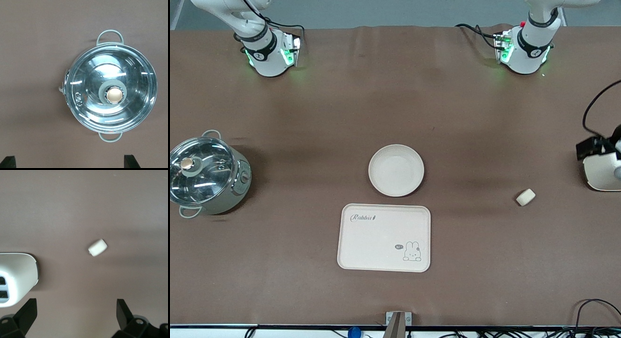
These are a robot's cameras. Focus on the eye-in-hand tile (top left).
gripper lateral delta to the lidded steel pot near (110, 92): Right: 80 mm
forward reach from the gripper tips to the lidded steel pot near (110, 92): 275 mm
